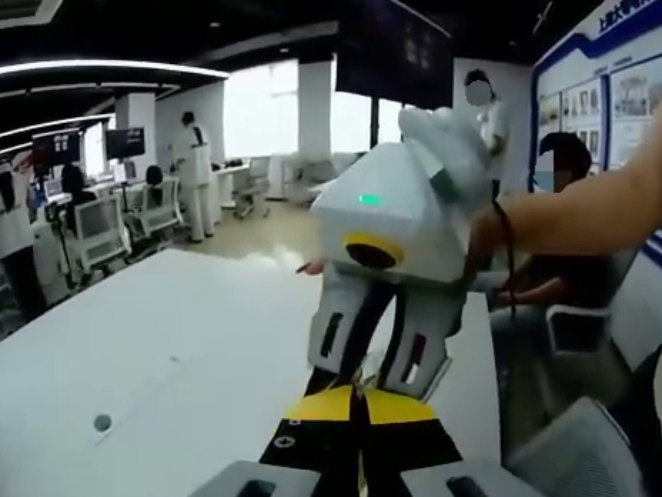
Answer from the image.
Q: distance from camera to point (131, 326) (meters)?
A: 0.62
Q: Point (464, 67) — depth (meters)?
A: 3.51
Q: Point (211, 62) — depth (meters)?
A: 4.14
